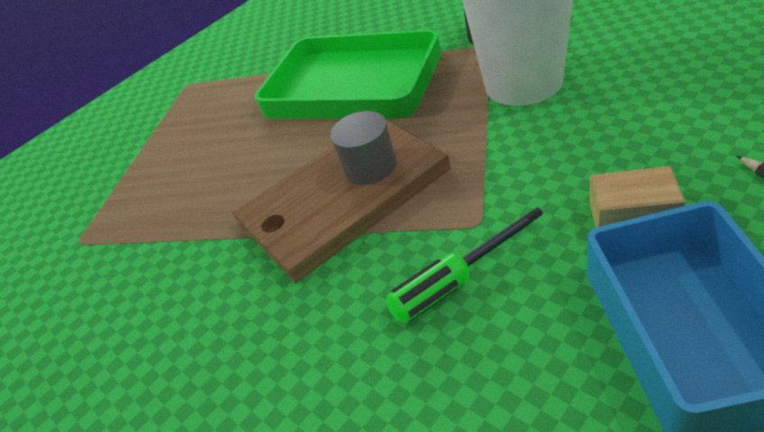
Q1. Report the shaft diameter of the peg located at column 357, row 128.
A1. 4 centimeters.

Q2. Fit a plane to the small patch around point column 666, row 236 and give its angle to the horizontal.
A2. 90 degrees.

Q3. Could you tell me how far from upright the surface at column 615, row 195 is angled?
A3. 90 degrees.

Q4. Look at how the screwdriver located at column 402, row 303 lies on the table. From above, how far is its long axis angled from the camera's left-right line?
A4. 33 degrees.

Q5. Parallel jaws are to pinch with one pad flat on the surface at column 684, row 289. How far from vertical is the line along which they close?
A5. 0 degrees.

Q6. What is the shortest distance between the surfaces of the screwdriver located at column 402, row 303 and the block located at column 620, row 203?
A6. 3 centimeters.

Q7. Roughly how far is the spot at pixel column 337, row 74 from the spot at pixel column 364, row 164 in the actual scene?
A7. 17 centimeters.

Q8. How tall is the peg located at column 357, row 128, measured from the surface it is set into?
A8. 3 centimeters.

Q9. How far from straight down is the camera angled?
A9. 47 degrees.

